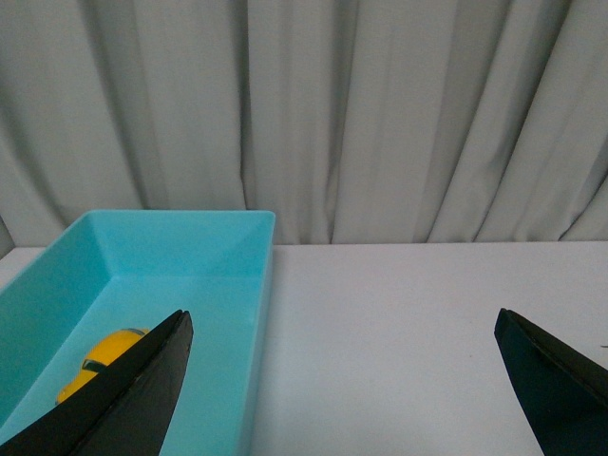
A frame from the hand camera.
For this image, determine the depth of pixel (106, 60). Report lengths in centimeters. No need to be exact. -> around 44cm
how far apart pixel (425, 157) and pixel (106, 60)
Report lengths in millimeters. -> around 411mm
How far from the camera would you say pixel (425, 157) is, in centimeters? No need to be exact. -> around 51cm
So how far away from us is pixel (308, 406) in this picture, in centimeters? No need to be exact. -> around 37cm
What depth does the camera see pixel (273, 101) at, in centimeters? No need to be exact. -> around 46cm
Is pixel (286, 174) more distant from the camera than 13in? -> yes
